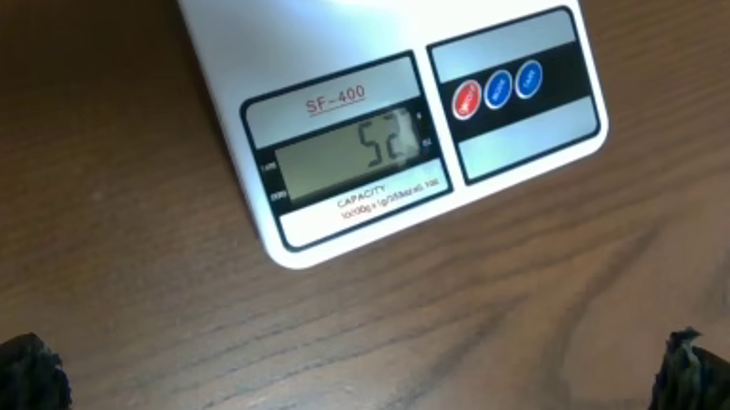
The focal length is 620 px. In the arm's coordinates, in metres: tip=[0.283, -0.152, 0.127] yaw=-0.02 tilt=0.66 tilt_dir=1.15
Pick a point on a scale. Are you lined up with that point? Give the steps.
Scale: pixel (393, 48)
Spot straight below the gripper: (251, 309)
Gap right in the picture: about 0.045 m
Gap up in the picture: about 0.095 m
Picture right, in the arm's axes = (cos(yaw), sin(yaw)) = (cos(-0.02), sin(-0.02)) = (1.000, -0.020)
Picture up, in the arm's axes = (-sin(yaw), cos(yaw)) = (0.020, 1.000)
Move = gap right * picture right + gap up * picture up = 0.045 * (1.000, -0.020) + 0.095 * (0.020, 1.000) = (0.047, 0.094) m
New position = tip + move = (0.283, -0.152) + (0.047, 0.094) = (0.330, -0.058) m
Distance to move = sqrt(0.047^2 + 0.094^2) = 0.105 m
Lined up (within 0.02 m)? 0.105 >= 0.02, so no
